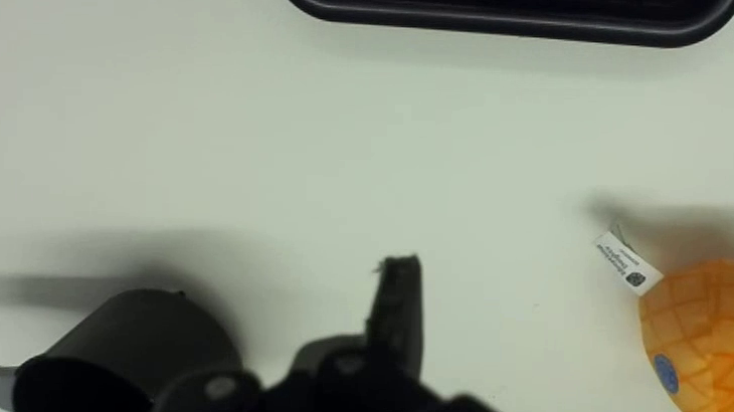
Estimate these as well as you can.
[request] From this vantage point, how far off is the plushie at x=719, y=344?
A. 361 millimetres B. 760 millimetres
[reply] A. 361 millimetres
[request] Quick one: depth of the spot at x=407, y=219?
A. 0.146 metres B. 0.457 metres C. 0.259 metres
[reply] B. 0.457 metres
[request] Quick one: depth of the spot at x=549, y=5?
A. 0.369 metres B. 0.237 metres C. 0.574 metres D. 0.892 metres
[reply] A. 0.369 metres
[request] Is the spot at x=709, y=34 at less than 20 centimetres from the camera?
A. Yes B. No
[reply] B. No
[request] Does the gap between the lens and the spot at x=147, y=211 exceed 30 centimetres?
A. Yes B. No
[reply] A. Yes
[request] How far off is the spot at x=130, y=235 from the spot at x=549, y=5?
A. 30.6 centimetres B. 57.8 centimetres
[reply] A. 30.6 centimetres
